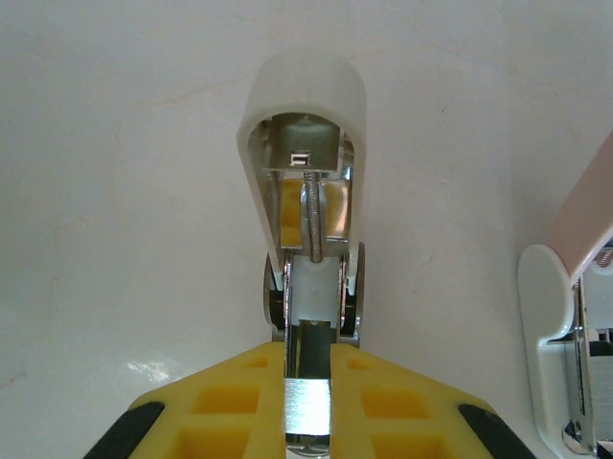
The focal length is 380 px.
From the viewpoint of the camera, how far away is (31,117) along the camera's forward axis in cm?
14.0

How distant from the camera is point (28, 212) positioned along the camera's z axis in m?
0.137

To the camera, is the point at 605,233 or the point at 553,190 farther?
the point at 553,190

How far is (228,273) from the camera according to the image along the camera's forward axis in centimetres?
12.7

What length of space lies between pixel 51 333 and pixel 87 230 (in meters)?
0.039

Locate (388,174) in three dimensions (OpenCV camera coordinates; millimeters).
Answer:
(28, -18, 124)

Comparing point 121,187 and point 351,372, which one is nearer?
point 351,372

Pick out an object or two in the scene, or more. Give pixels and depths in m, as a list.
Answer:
- pale table (115, 191): 0.134 m
- silver staple strip (306, 409): 0.086 m
- spring (311, 215): 0.082 m
- open stapler (303, 124): 0.064 m
- white stapler (305, 105): 0.056 m

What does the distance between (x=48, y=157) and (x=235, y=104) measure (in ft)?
0.240

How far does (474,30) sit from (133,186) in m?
0.129

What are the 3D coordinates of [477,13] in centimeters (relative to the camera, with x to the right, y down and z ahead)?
(5.8, -7.2, 12.5)

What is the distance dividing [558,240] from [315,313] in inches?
2.57

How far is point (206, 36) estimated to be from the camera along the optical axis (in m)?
0.135

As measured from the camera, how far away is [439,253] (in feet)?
0.395

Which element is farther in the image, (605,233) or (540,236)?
(540,236)

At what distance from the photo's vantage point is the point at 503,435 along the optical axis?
0.181ft

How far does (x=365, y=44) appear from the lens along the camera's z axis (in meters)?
0.128

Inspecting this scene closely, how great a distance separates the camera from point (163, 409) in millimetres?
62
